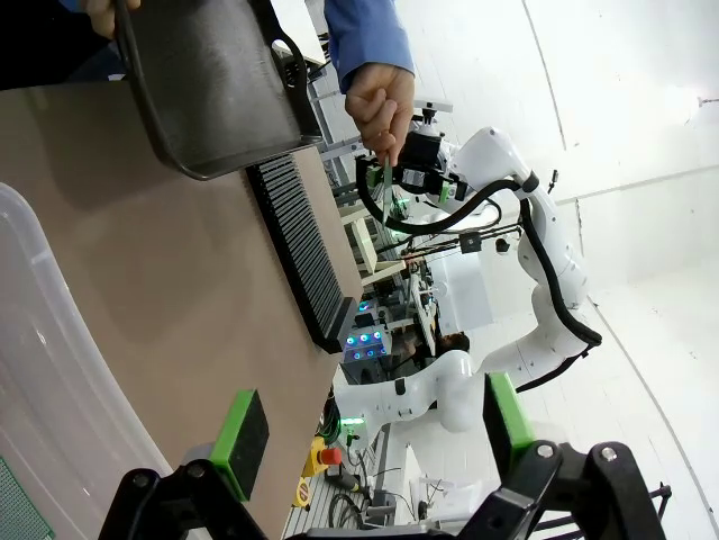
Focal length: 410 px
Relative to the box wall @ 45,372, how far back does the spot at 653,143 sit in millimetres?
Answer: 3478
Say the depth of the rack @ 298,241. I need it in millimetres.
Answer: 735
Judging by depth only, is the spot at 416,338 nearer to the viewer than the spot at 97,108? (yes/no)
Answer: No
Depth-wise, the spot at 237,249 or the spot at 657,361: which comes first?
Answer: spot at 237,249
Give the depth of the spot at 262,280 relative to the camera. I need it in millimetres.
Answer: 617
